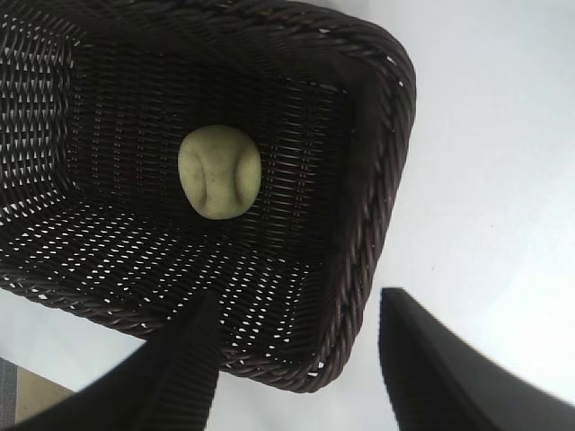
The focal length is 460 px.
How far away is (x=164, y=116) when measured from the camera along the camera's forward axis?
350 mm

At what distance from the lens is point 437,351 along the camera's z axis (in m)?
0.087

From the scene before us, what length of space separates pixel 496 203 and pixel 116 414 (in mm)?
283

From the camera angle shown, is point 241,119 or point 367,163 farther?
point 241,119

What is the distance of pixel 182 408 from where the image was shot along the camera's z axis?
87 millimetres

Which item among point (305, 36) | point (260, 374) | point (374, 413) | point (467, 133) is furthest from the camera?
point (374, 413)

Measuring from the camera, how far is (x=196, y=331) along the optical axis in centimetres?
9.6

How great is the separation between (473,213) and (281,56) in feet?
0.524

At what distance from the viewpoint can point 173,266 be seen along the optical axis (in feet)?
1.082

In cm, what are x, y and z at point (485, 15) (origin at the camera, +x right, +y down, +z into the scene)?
(12.0, -11.7, 28.6)

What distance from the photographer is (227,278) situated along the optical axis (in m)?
0.324

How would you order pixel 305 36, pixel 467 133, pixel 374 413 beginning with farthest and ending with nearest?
pixel 374 413, pixel 467 133, pixel 305 36

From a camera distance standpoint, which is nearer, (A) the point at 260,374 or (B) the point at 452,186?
(A) the point at 260,374

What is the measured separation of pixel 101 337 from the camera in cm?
41.8

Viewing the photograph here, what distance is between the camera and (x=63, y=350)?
1.414ft

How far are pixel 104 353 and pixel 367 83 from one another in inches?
13.37

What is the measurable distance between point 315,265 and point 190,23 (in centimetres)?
18.2

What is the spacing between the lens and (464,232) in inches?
12.08

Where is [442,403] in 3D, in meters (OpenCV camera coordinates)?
(0.026, 0.033, 0.078)

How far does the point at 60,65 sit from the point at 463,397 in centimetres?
38.5

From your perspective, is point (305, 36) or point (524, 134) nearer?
point (305, 36)

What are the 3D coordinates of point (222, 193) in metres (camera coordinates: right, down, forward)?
(-0.047, -0.008, 0.317)

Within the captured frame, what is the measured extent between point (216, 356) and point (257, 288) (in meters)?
0.203
